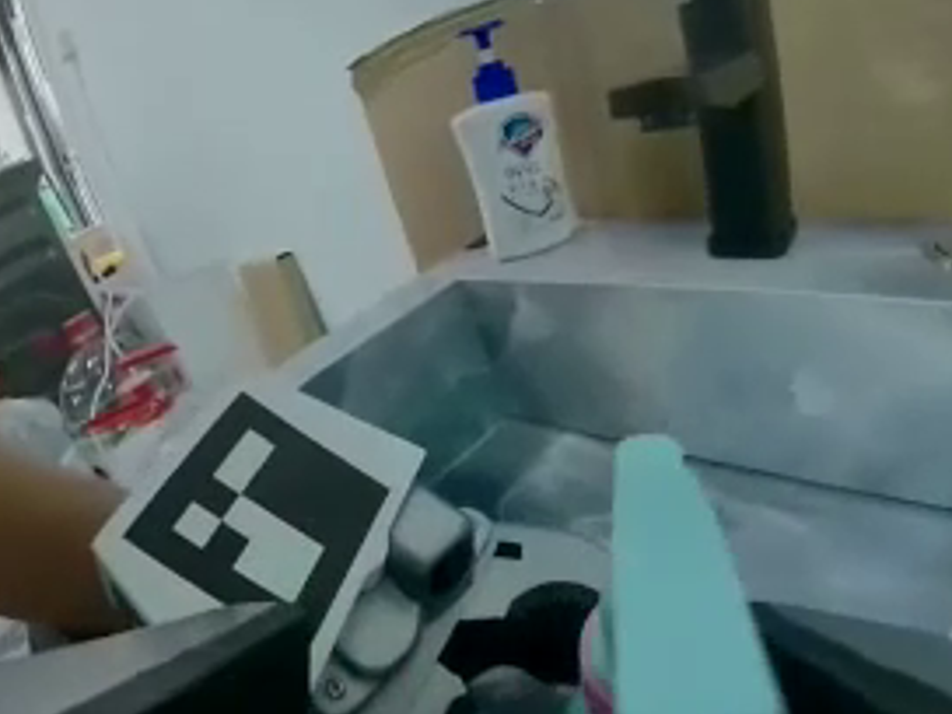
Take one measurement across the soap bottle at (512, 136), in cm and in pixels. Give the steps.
True span: about 7.1 cm
Opposite edges: (463, 152), (553, 124)
Span in the image = sqrt((553 - 463)^2 + (152 - 124)^2) = 94 px
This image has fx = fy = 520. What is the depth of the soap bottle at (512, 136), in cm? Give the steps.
Depth = focal length * true span / span in the image = 520 * 7.1 / 94 = 39.3 cm
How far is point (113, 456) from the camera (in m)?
0.714
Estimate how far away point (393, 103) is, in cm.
55.7
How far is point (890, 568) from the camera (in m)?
0.234
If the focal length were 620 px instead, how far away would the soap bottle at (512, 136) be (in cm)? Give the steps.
Depth = focal length * true span / span in the image = 620 * 7.1 / 94 = 46.8 cm
